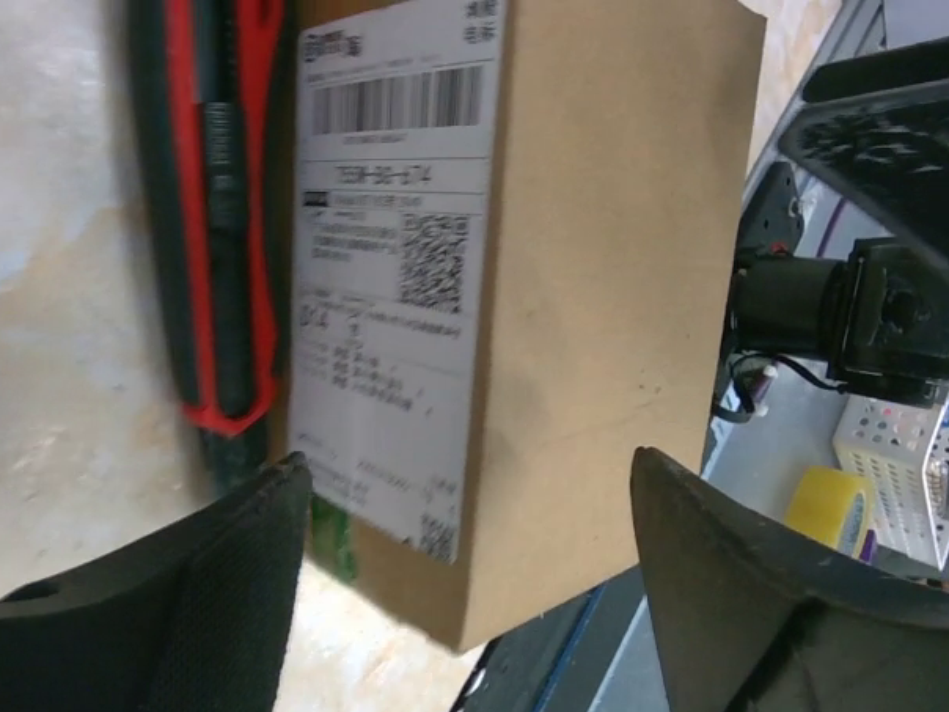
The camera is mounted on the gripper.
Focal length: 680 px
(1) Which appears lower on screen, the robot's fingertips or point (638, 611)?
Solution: point (638, 611)
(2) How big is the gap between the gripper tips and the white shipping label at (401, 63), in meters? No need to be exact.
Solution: 0.10m
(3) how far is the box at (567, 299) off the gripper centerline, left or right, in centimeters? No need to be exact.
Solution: 2cm to the right
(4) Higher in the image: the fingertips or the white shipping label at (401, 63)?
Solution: the white shipping label at (401, 63)
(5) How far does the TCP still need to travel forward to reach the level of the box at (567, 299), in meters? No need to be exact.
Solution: 0.04m
